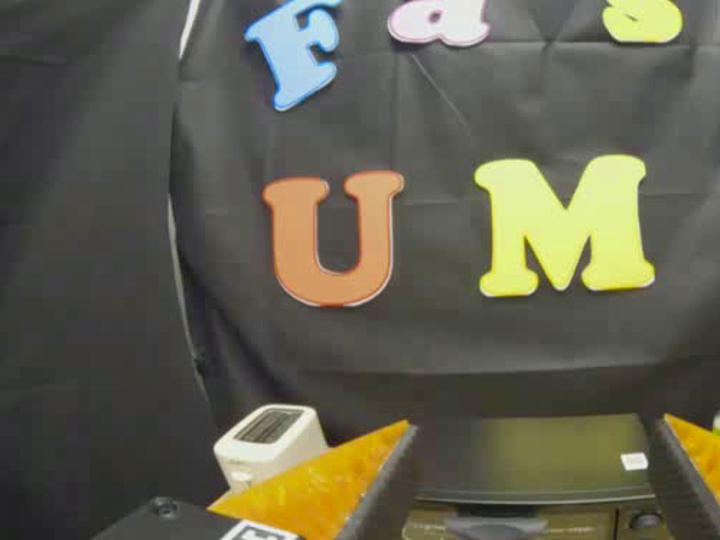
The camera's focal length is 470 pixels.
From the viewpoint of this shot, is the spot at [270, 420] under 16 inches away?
No
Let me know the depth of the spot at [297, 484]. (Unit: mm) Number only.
115
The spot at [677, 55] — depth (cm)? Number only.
66.7
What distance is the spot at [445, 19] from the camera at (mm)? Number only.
825
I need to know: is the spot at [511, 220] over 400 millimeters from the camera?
Yes
